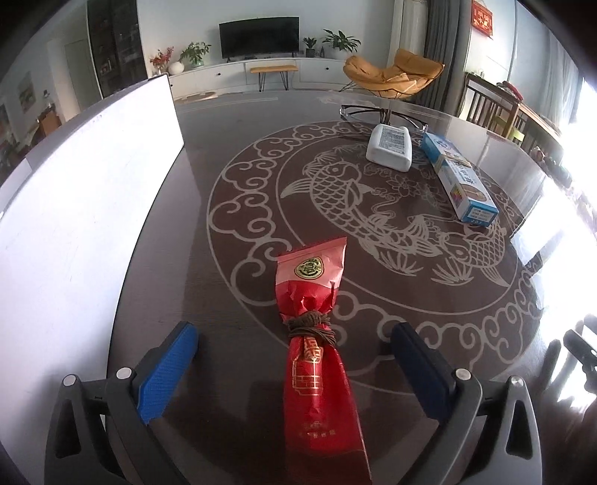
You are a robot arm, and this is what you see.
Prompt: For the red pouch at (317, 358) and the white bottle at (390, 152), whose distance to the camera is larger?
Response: white bottle

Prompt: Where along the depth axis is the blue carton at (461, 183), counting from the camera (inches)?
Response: 6.3

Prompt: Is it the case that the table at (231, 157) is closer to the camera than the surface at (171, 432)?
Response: no

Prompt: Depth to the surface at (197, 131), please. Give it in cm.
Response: 27.1

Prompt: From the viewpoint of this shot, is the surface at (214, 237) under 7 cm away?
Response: no

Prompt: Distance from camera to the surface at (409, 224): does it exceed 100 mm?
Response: yes

